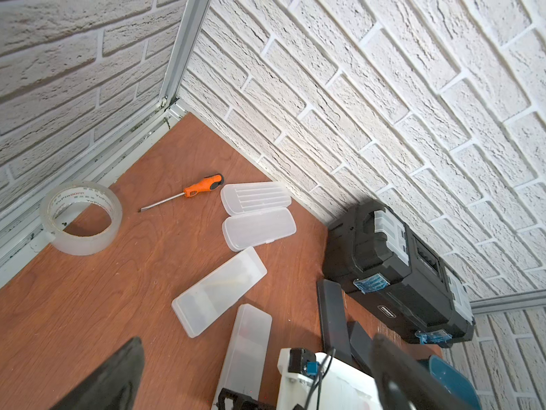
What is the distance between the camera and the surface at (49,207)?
approx. 11.9 in
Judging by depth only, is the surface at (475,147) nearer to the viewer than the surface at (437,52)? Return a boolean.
false
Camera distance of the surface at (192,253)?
approx. 17.2 in
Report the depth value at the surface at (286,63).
approx. 20.4 in
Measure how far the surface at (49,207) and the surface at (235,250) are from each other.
approx. 12.4 in
